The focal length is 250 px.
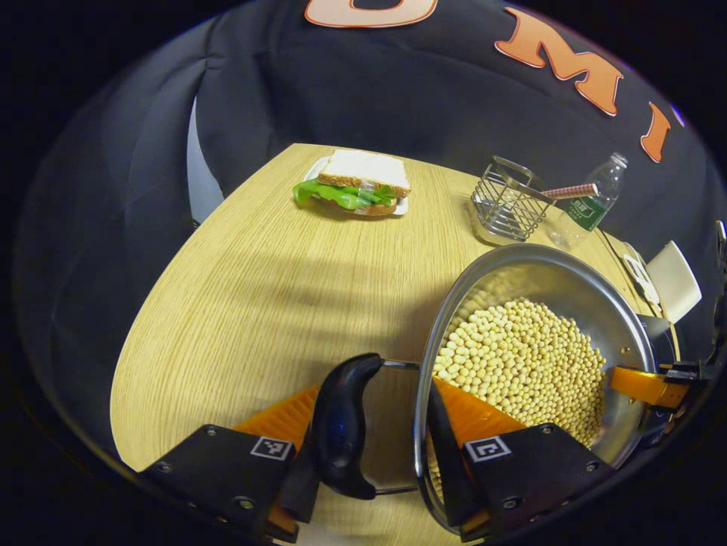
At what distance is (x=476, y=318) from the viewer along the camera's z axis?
0.172m

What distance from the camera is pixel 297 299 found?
179 mm

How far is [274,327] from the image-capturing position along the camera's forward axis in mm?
161

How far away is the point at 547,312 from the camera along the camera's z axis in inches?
7.12

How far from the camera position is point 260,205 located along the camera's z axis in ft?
0.818

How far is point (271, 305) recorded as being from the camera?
172 millimetres

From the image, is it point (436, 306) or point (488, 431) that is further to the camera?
point (436, 306)

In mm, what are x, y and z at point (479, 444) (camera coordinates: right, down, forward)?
(40, 70, 57)

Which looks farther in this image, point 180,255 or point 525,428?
point 180,255

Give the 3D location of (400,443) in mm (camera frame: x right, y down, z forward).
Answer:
(22, 124, 116)

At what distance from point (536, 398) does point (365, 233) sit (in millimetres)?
237

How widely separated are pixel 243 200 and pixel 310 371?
9.07 inches

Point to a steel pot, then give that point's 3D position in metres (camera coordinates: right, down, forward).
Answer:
(534, 265), at (0.135, -0.007, 0.155)

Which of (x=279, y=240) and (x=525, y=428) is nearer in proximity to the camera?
(x=525, y=428)

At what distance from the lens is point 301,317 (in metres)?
0.170

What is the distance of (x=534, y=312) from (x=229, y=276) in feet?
0.904

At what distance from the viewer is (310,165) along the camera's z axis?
0.330 metres

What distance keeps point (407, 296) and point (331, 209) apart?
0.140 metres

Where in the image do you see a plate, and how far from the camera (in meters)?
[402,206], 0.256 meters
